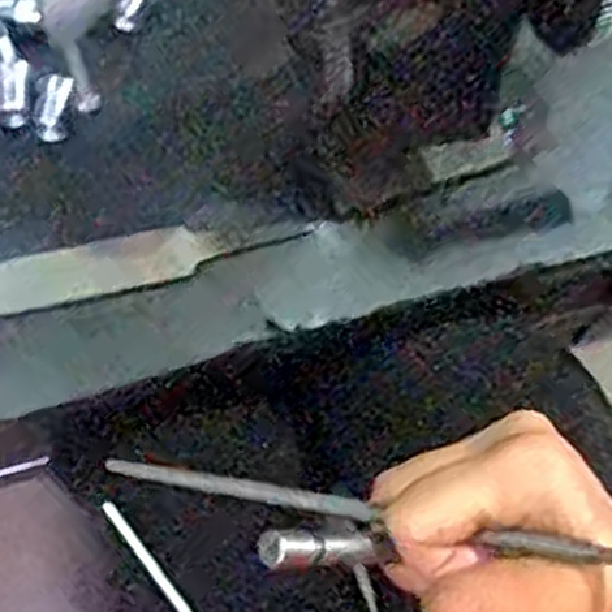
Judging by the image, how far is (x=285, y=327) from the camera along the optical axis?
45.0 centimetres

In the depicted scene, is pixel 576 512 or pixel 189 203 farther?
pixel 189 203

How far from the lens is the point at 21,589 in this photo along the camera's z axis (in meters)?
0.97

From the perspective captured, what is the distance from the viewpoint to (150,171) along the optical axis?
0.47 m

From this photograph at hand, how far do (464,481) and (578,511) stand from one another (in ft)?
0.11

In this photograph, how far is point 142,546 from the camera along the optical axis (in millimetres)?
476

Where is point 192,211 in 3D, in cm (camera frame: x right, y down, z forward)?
(-5.1, -4.2, 46.3)

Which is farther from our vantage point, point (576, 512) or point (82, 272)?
point (82, 272)

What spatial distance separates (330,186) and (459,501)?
8.24 inches

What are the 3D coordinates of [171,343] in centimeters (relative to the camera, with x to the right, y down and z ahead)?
(-6.0, 1.6, 44.8)

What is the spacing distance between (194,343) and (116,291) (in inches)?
1.62

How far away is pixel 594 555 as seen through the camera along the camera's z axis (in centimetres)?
28.5

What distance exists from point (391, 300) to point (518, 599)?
0.21 metres

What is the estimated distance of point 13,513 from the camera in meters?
0.98

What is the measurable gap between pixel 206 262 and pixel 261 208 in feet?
0.12

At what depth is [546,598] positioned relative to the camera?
0.938 feet

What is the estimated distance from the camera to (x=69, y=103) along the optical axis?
466mm

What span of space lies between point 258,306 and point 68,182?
10.3 cm

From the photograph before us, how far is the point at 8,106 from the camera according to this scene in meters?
0.46

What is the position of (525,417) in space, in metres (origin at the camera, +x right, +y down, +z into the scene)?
(0.067, 0.035, 0.319)
